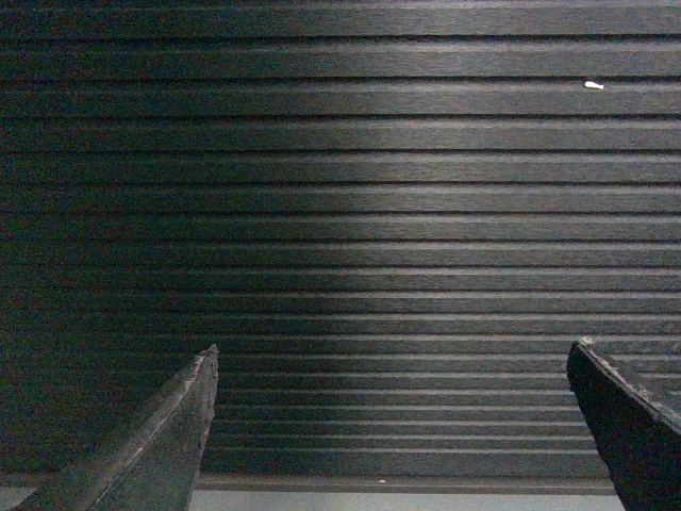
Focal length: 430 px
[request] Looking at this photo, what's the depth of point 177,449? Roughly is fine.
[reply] That's 8cm.
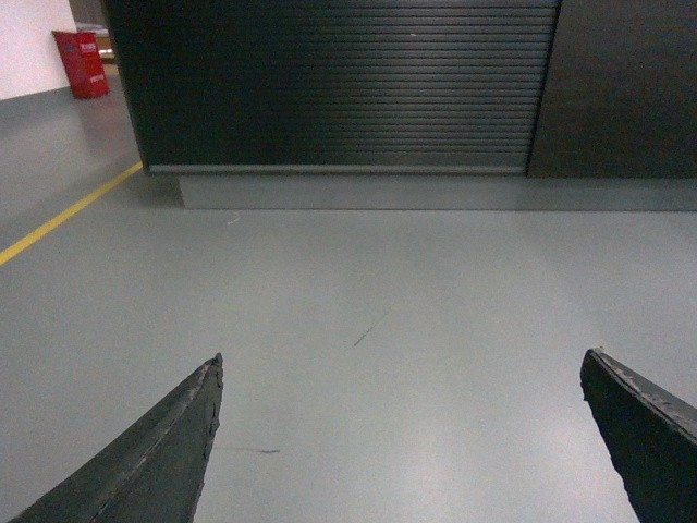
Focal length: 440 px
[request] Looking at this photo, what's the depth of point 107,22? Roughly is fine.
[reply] That's 114cm.
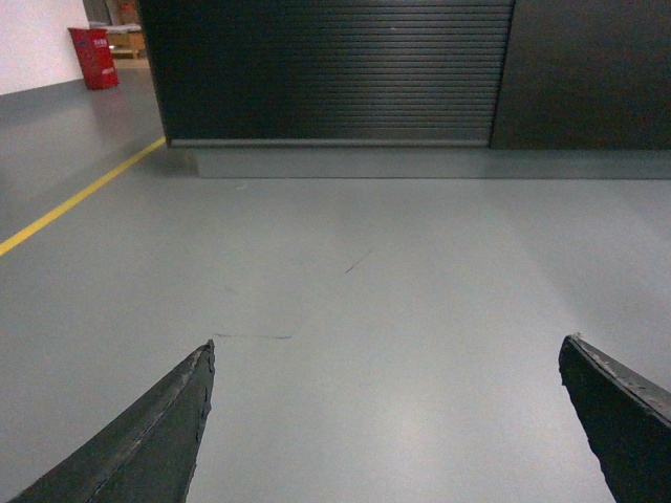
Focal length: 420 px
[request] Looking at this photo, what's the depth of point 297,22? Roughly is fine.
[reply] That's 147cm.
